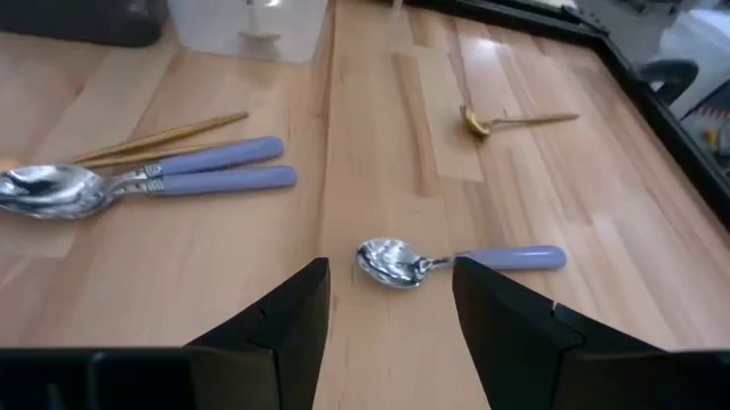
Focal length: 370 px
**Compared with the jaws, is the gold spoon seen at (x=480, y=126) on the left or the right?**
right

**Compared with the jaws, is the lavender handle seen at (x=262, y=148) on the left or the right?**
left

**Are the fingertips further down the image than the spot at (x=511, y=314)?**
no

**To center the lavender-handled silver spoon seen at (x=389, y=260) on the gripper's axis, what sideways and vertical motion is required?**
right 0.6 centimetres, then down 5.6 centimetres

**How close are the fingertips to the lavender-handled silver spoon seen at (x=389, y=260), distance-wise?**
approx. 12.1 centimetres

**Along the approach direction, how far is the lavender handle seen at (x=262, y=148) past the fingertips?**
approx. 17.0 centimetres

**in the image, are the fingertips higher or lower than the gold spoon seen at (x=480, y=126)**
lower

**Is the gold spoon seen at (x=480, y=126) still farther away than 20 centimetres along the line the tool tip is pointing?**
yes

